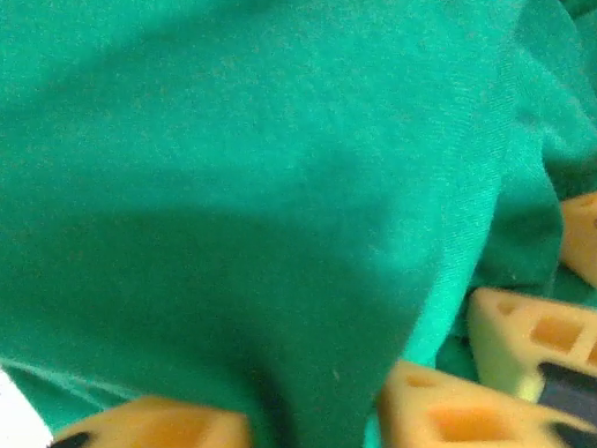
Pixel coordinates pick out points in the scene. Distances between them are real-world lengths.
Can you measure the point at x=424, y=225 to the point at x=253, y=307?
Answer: 3.9 cm
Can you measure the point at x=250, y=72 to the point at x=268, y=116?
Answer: 1.0 cm
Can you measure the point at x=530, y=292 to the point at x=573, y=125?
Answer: 5.2 cm
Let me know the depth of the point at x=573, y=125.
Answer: 13.1 cm
